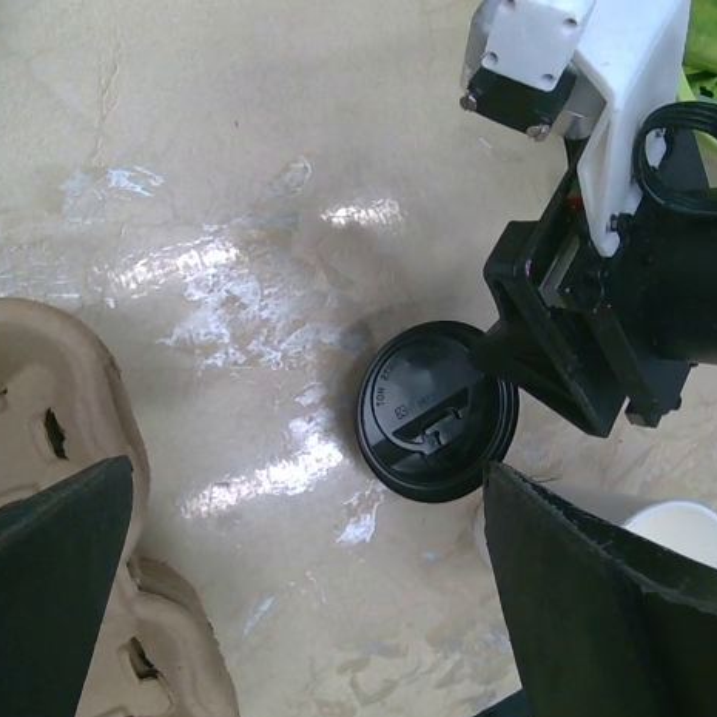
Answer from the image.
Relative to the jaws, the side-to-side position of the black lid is 6.2 centimeters right.
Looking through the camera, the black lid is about 32.6 centimeters away.
